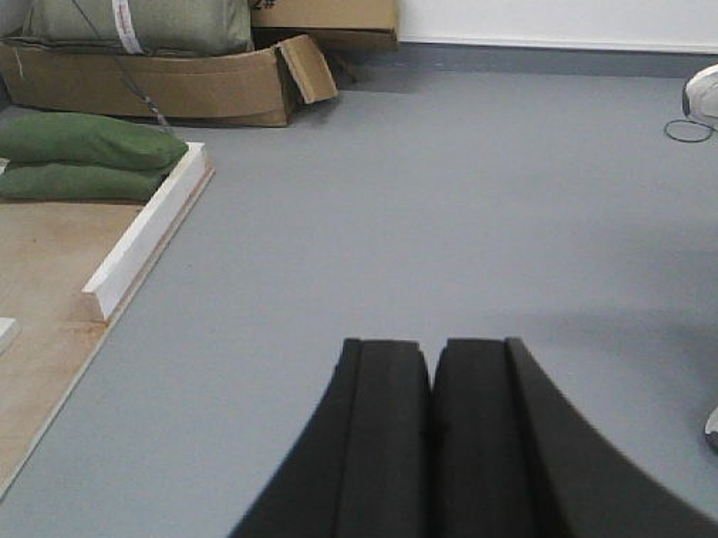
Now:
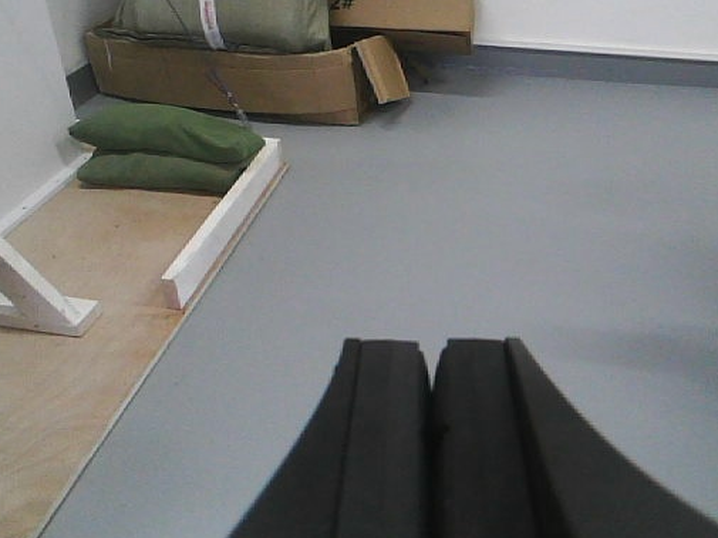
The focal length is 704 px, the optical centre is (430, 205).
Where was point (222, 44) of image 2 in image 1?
[139, 49]
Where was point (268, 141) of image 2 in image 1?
[191, 146]
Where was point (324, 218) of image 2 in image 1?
[253, 221]
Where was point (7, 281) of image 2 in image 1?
out of view
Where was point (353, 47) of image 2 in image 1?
[276, 47]
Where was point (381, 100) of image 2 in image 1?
[308, 100]
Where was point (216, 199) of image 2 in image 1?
[139, 208]
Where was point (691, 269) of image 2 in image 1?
[615, 251]
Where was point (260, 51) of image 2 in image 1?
[180, 55]
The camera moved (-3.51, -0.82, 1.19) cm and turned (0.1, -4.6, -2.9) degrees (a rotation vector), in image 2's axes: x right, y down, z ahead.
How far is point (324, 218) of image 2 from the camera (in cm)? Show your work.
Match in image 1: (253, 221)
Lens distortion: small
With the camera's turn undone = (253, 221) rotated by (-0.1, 4.6, 2.9) degrees = (311, 215)
Disparity in x = 311 - 324 = -13 px
Pixels from centre = 311 - 430 = -119 px
Depth = (focal length × move right - pixels from centre × move ahead) / disparity = (704 × (-3.51) - (-119) × 1.19) / (-13) = (-2471.04 - (-141.61)) / (-13) = -2329.43 / (-13) = 179.2 cm
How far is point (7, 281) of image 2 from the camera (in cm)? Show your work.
Match in image 1: out of view, so can't triangulate
Depth ≈ 136.4 cm
